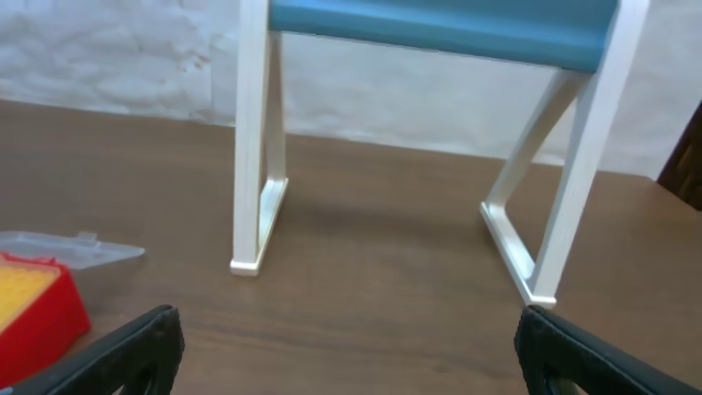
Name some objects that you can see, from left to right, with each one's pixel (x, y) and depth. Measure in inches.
1. red and yellow box: [42, 311]; 9.0 in
2. clear plastic lid: [83, 250]; 13.0 in

